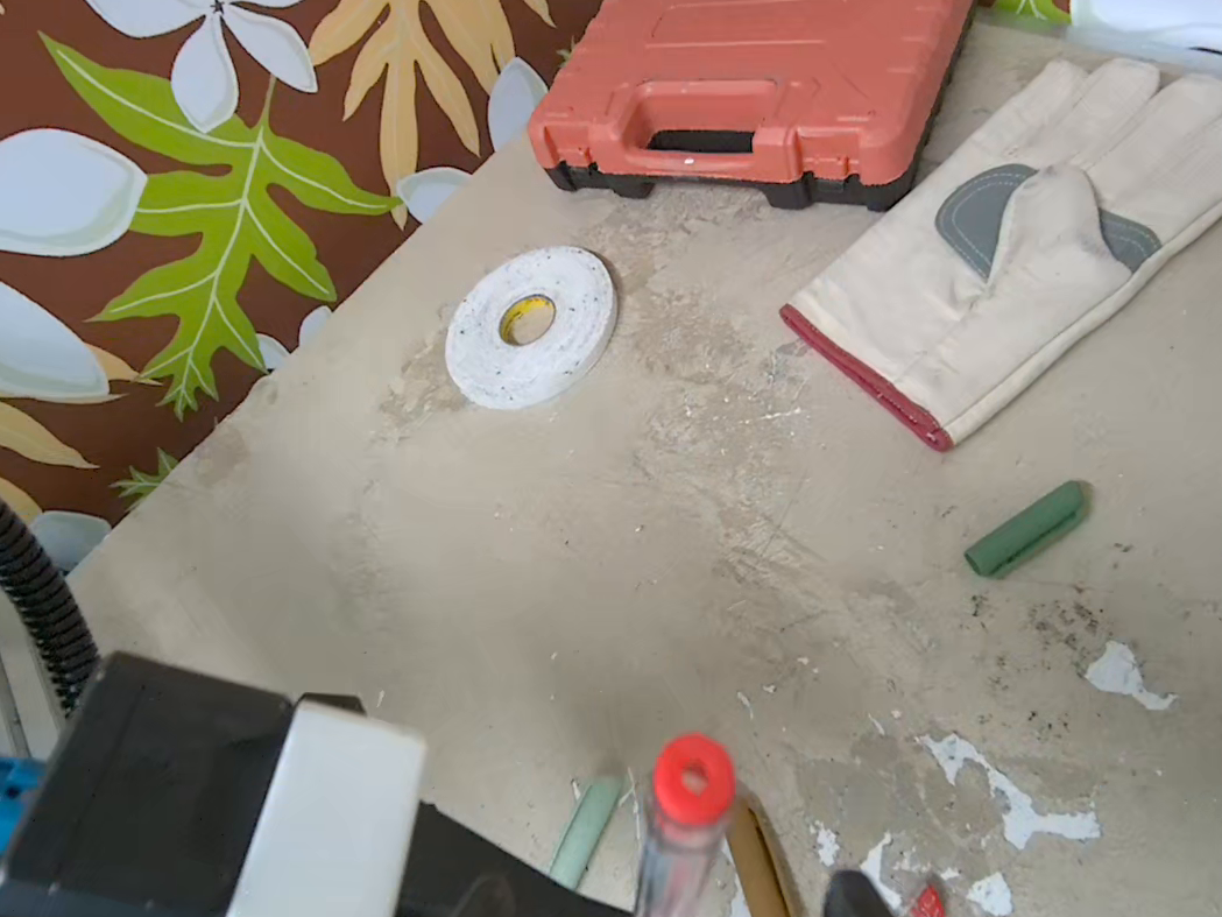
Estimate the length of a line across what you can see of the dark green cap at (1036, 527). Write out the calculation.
Real span ~ 6.2 cm
Edge pixels: (973, 570), (1091, 491)
Apparent span = sqrt((1091 - 973)**2 + (570 - 491)**2) = 142 px
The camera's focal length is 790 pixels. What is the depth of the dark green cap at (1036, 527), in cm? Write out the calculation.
Distance from the camera = focal length * real span / apparent span = 790 * 6.2 / 142 = 34.5 cm
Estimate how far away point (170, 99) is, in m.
0.515
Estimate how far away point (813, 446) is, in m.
0.415
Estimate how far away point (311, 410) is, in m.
0.562
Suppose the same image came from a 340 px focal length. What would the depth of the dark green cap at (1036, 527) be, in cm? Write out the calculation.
Distance from the camera = focal length * real span / apparent span = 340 * 6.2 / 142 = 14.8 cm
